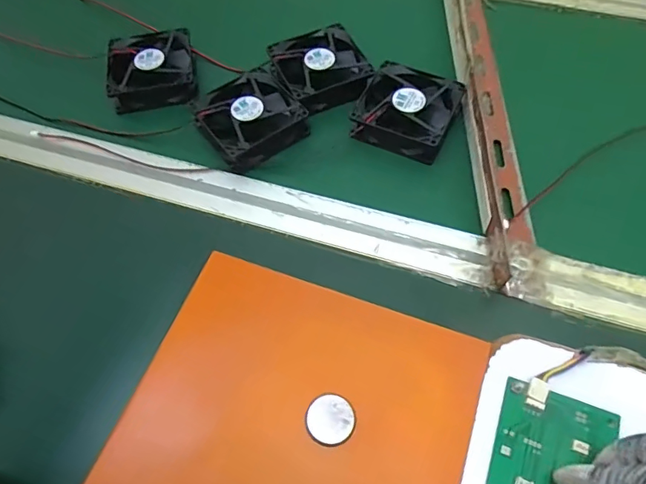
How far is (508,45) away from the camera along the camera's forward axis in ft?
1.659

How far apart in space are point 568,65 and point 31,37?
0.692m

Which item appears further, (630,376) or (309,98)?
(309,98)

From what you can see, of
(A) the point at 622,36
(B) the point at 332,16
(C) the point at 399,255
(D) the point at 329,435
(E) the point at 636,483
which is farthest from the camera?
(B) the point at 332,16

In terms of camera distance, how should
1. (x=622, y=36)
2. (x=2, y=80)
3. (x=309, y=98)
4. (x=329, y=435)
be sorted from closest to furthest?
(x=329, y=435) → (x=309, y=98) → (x=622, y=36) → (x=2, y=80)

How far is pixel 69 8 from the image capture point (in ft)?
2.344

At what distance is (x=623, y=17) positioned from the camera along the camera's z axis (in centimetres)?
49.4

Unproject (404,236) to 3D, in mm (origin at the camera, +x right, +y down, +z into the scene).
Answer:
(63, -4, 375)

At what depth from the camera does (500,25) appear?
50.4cm

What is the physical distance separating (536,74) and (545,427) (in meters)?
0.377

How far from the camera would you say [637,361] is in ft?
0.997

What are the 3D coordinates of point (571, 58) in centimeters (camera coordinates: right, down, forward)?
(25.9, -19.2, 50.5)

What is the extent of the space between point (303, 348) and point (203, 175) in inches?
7.22

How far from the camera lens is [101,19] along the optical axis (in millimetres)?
756

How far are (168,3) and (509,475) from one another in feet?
2.615

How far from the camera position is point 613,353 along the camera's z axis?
0.304 meters

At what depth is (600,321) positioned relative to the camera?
0.335m

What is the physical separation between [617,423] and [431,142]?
0.233 m

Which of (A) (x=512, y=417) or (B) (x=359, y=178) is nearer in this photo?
(A) (x=512, y=417)

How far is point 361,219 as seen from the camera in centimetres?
38.5

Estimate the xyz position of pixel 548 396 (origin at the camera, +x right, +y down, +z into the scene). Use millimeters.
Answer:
(135, 93, 291)

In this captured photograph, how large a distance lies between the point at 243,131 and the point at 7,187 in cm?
55.8

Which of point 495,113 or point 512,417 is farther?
point 495,113
